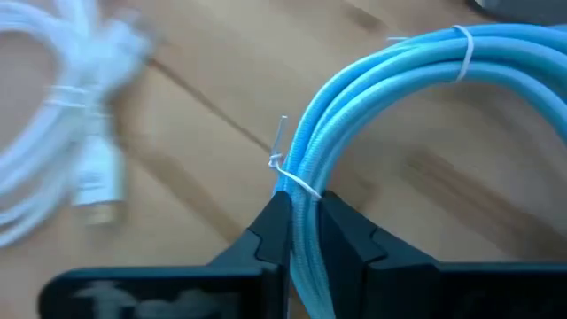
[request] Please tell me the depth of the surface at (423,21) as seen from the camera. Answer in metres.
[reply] 0.142 m.
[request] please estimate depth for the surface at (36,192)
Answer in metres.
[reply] 0.151 m.
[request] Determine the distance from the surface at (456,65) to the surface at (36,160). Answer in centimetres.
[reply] 19.4 cm.
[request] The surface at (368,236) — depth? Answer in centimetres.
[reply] 7.2 cm.
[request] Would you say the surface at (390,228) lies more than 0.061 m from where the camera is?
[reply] Yes.
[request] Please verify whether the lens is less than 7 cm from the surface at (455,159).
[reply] No.
